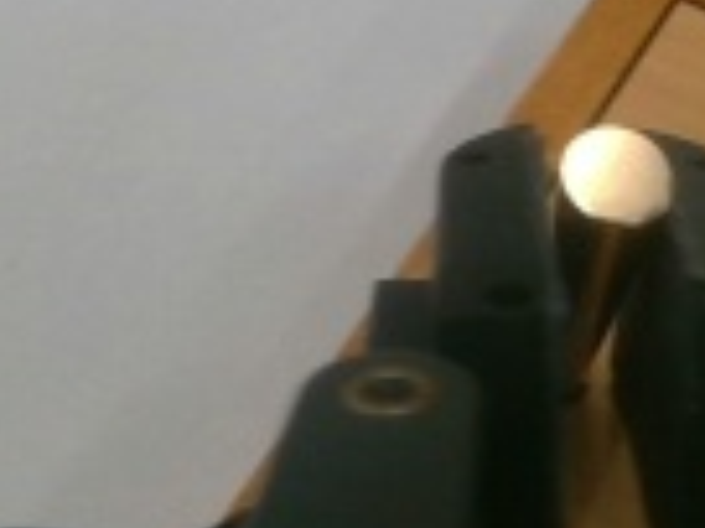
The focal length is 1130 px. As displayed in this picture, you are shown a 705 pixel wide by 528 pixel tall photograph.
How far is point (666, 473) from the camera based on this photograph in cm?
8.2

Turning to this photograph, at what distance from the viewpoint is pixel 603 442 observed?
0.104m

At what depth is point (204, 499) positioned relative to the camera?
0.129 metres

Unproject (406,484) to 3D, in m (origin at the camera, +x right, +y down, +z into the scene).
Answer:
(0.003, 0.013, 0.067)

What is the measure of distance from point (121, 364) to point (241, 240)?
2.1 cm

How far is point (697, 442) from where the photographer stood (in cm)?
7.8

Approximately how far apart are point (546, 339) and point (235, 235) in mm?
73

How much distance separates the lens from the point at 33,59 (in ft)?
0.526

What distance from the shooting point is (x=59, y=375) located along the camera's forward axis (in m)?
0.137

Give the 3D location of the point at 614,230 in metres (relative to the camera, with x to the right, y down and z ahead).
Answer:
(0.022, -0.003, 0.091)

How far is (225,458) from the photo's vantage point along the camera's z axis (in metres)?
0.131

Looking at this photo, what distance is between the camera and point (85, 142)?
0.503 feet

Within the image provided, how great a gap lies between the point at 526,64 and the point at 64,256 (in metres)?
0.067

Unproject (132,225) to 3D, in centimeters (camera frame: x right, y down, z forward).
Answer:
(-2.7, -0.5, 14.7)

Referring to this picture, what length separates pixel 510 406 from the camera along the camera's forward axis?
0.258 ft
